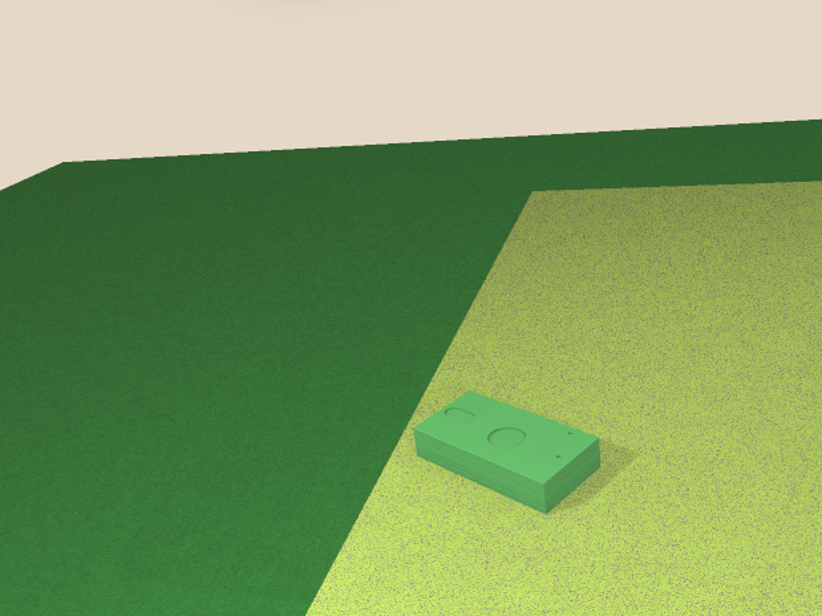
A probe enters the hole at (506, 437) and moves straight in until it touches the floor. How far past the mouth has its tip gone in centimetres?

0.4 cm

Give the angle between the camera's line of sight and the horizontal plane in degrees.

24 degrees

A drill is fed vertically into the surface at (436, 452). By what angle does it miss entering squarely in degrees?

90 degrees

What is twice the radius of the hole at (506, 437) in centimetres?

5.0 cm

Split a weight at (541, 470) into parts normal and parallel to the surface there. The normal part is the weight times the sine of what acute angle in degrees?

90 degrees

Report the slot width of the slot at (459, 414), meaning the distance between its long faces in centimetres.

2.5 cm

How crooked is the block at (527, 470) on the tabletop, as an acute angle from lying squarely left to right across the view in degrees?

44 degrees

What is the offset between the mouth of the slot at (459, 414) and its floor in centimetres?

0.3 cm

